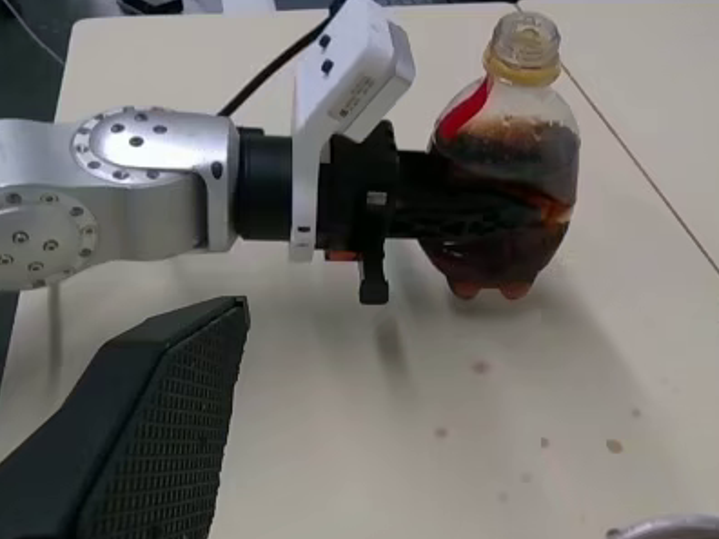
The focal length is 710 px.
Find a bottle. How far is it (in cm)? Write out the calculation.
Pixel: (507, 133)
Edges: (429, 150), (577, 162)
Size in the image = √((577 − 429)² + (162 − 150)²) = 148 px
True size ≈ 6.4 cm
Distance = focal length × true size ÷ size in the image = 710 × 6.4 ÷ 148 = 30.7 cm
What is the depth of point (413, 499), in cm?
29.9
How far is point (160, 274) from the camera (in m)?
0.37
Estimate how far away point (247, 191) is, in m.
0.29
